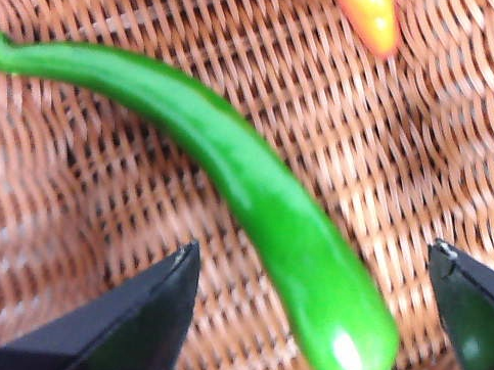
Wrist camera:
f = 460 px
The forward distance from the fingertips along the approach axis to the pepper at 258,186 is 0.8 inches.
The horizontal and vertical correction to target the pepper at 258,186 is 0.7 inches left and 0.5 inches up.
